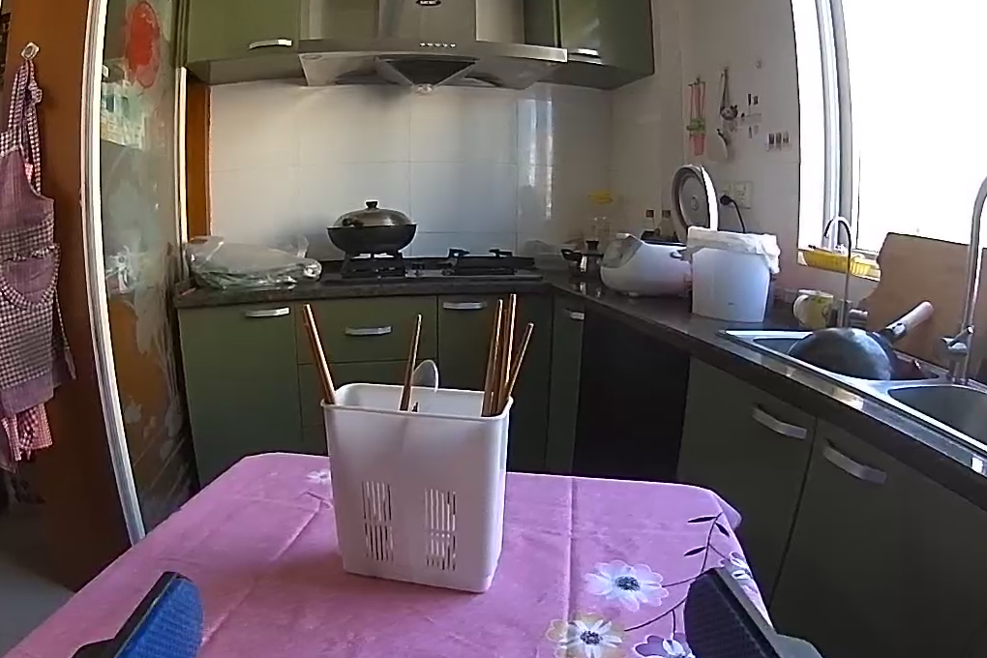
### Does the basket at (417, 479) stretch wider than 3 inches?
yes

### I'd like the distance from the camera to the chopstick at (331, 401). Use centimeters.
about 46.1 centimeters

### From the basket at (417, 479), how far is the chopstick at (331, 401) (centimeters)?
about 9.0 centimeters

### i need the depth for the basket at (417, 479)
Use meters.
about 0.457 meters

